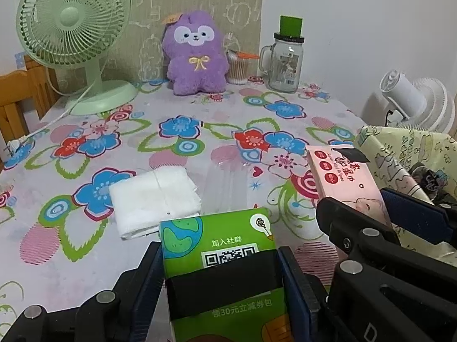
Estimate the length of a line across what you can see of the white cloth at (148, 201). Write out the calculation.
Physical size ~ 9.1 cm
Edge pixels: (115, 214), (195, 185)
Size in the image = sqrt((195 - 115)**2 + (214 - 185)**2) = 85 px
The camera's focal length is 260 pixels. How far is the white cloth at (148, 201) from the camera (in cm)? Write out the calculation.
Distance = focal length * physical size / size in the image = 260 * 9.1 / 85 = 27.8 cm
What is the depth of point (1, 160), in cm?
63.8
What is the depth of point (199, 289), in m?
0.097
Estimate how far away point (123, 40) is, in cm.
55.5
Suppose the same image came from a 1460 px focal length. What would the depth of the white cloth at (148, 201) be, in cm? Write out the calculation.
Distance = focal length * physical size / size in the image = 1460 * 9.1 / 85 = 156.3 cm
